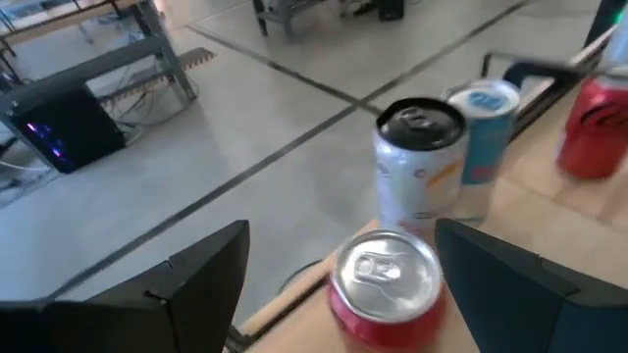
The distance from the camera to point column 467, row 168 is 254 mm.
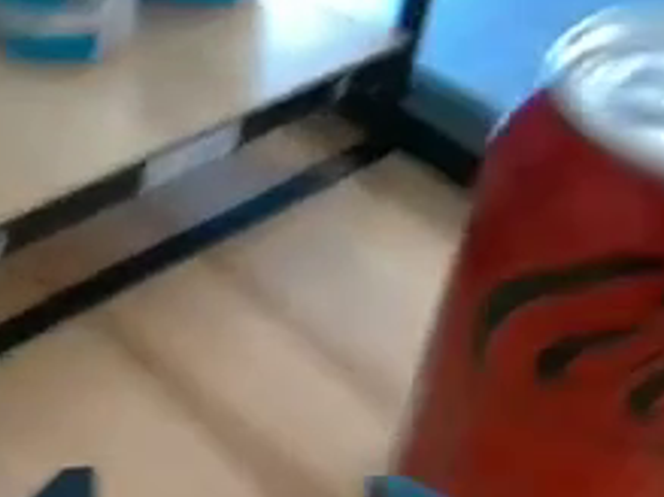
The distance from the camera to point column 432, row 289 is 319 mm.
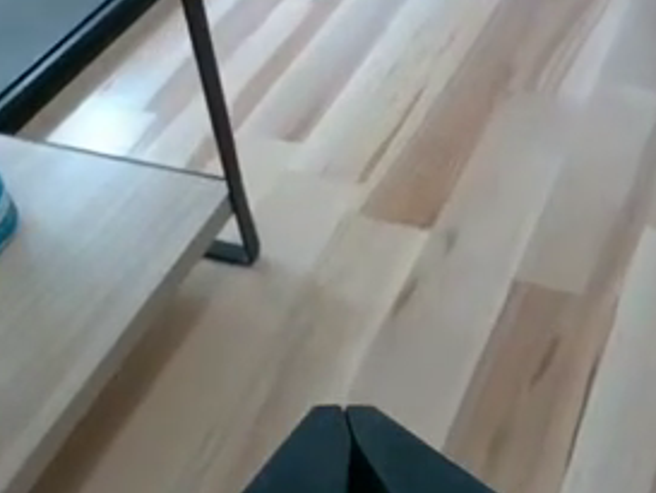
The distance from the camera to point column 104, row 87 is 510 mm.
